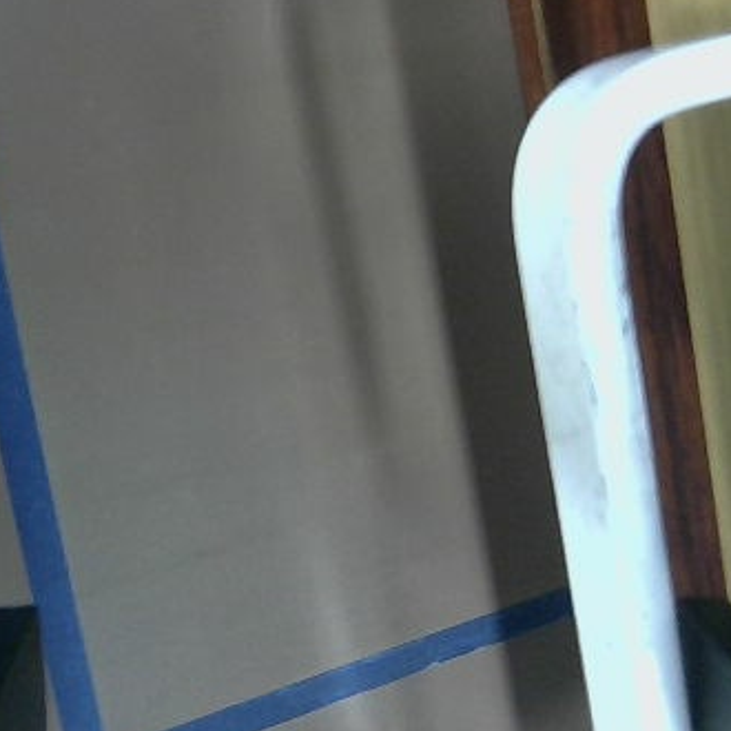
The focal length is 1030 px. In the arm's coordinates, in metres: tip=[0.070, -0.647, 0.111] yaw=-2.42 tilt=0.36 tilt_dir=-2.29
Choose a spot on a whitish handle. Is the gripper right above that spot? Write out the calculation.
Whitish handle: at (585, 386)
Spot straight below the gripper: (163, 454)
Error right in the image ≈ 0.025 m
Error up in the image ≈ 0.041 m
Image right, in the arm's axes = (cos(yaw), sin(yaw)) = (cos(-2.42), sin(-2.42)) = (-0.751, -0.661)
Image up, in the arm's axes = (-sin(yaw), cos(yaw)) = (0.661, -0.751)
Move = error right × image right + error up × image up = 0.025 × (-0.751, -0.661) + 0.041 × (0.661, -0.751) = (0.008, -0.047) m
Goal = tip + move = (0.070, -0.647) + (0.008, -0.047) = (0.078, -0.694) m
Length of the move = √(0.008² + (-0.047)²) = 0.048 m
Lined up (within 0.02 m)? 0.048 ≥ 0.02, so no
